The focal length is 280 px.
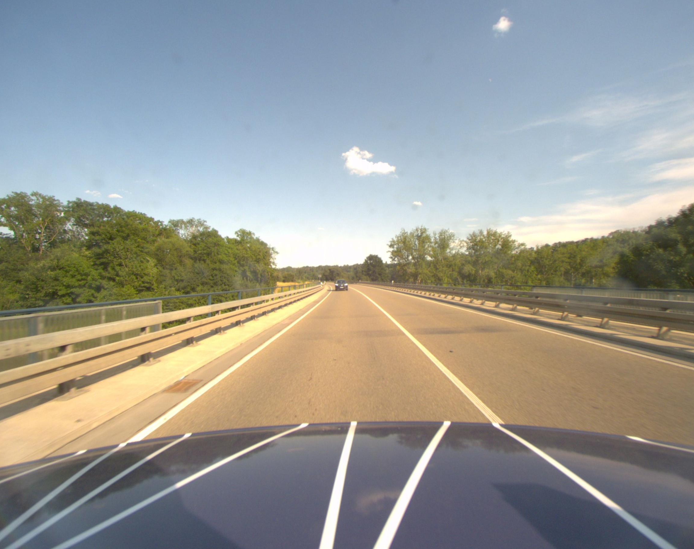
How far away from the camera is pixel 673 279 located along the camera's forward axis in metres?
20.5

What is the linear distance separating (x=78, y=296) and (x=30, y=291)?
17.4 ft

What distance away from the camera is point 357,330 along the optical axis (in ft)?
29.3

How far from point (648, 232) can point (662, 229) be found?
1455mm

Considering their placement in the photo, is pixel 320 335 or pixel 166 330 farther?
pixel 320 335

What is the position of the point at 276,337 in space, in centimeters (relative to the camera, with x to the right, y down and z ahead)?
(-211, 192, 834)

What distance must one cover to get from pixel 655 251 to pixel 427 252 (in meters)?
58.3

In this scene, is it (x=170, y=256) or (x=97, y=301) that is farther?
(x=170, y=256)

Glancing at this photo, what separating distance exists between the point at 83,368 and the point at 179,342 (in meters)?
1.96

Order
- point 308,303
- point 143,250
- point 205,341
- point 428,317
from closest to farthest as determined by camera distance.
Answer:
point 205,341, point 428,317, point 308,303, point 143,250

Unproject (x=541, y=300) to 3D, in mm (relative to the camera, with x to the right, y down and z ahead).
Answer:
(6698, 911, 9276)

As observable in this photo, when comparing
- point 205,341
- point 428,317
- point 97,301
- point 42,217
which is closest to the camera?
point 205,341

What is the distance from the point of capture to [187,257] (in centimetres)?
7759

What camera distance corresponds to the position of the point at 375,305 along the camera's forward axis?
17013 mm

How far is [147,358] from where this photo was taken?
14.9 feet

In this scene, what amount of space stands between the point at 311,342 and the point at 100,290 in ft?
186

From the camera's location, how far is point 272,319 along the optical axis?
11439mm

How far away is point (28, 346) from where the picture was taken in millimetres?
3997

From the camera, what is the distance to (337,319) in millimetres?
11629

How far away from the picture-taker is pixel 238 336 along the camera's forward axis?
8.00m

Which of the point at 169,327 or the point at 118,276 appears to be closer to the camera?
the point at 169,327

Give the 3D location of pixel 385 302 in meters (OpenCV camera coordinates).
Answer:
(2.69, 1.98, 19.09)

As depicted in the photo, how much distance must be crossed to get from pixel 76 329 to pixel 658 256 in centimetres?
3335
